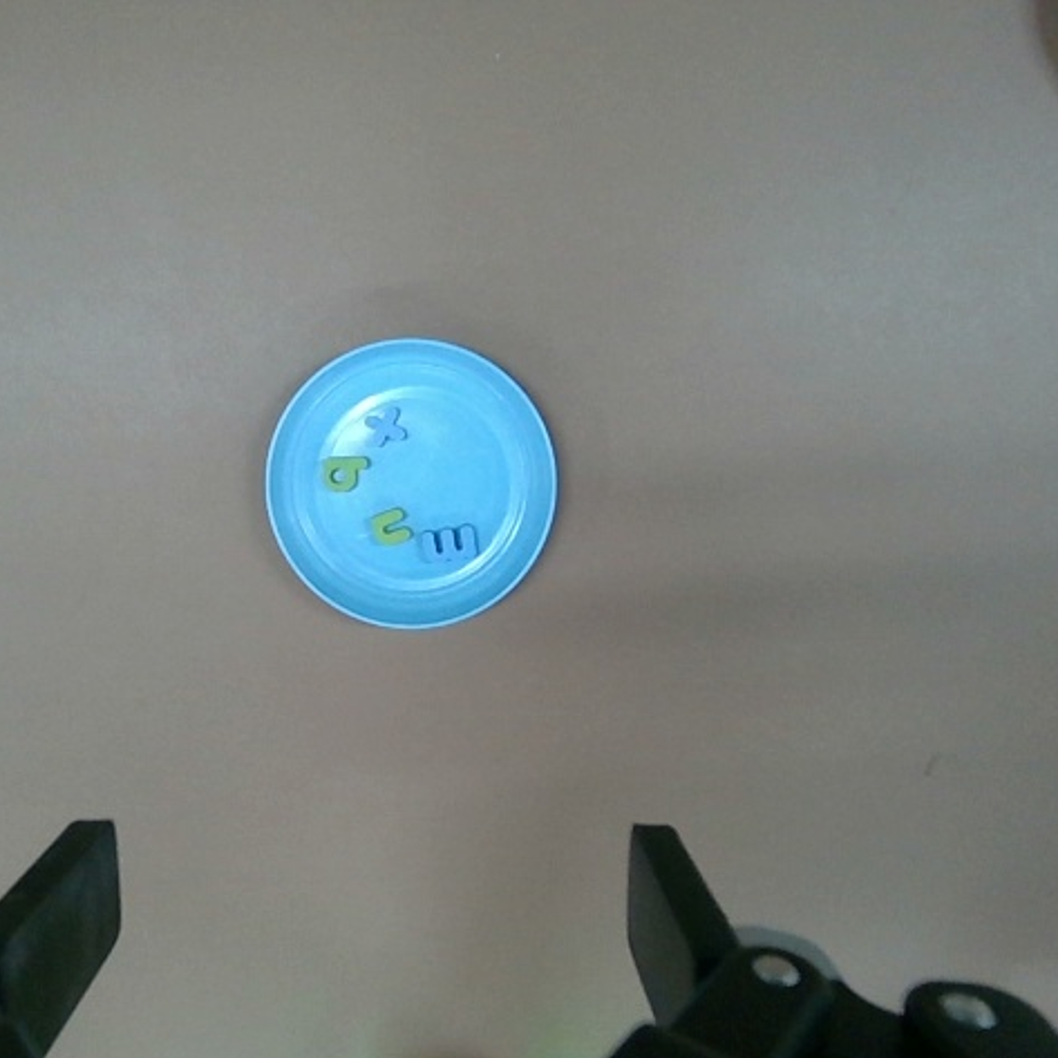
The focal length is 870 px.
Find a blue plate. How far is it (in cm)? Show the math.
Position in the image: (484, 444)
Opposite edges: (265, 484), (558, 484)
Size in the image = 558 - 265 = 293 px
Physical size ≈ 20.2 cm
Depth = focal length * physical size / size in the image = 870 * 20.2 / 293 = 60.0 cm
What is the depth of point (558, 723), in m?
0.647
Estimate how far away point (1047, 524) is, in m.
0.622
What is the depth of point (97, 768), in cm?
65.5
